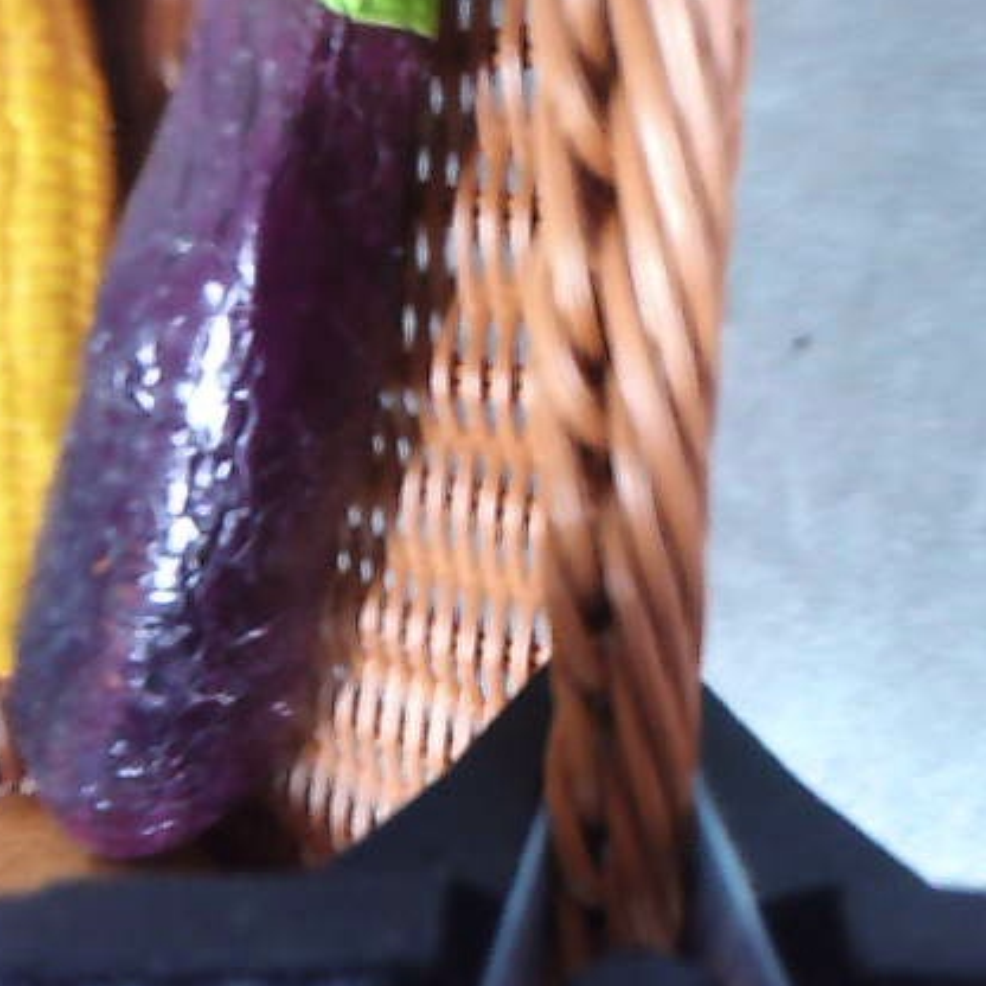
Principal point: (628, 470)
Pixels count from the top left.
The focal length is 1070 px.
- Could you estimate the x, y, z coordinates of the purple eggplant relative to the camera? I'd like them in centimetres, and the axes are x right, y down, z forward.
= -5.1, -1.7, 14.3
